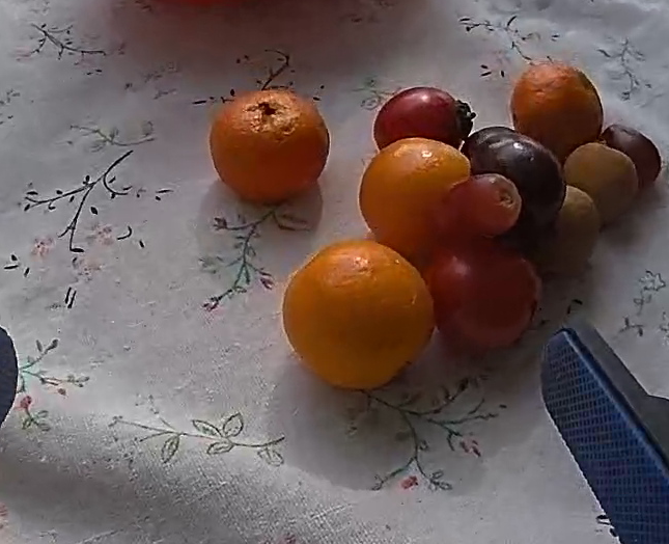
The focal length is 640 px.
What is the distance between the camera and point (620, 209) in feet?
0.780

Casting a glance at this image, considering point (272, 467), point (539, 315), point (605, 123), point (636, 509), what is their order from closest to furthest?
point (636, 509), point (272, 467), point (539, 315), point (605, 123)

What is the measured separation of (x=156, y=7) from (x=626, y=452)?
33.2 centimetres

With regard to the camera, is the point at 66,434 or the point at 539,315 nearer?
the point at 66,434

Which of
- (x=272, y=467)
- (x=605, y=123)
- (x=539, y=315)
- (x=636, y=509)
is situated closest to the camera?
(x=636, y=509)

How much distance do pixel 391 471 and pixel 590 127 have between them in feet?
0.529

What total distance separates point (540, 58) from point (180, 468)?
26.0cm

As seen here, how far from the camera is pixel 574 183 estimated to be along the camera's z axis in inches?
9.40

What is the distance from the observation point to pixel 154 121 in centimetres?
26.9

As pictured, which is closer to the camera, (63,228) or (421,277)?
(421,277)

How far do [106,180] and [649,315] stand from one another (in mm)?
219

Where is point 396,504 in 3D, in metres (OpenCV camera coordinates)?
(0.018, 0.067, 0.176)

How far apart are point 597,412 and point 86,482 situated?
0.142 m

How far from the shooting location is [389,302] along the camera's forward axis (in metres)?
0.181

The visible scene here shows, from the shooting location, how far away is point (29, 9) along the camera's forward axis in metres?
0.322

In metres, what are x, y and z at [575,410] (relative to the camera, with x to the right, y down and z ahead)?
(0.042, 0.025, 0.105)

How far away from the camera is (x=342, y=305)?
18.1cm

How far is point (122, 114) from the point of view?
0.271 meters

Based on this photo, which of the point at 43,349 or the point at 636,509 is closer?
the point at 636,509

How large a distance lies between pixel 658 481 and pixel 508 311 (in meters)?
0.120

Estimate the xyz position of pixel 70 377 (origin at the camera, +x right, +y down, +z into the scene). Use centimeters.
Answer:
(-8.4, 3.7, 19.4)

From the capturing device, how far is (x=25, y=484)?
6.71 inches

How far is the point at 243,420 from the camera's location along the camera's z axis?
0.194 m
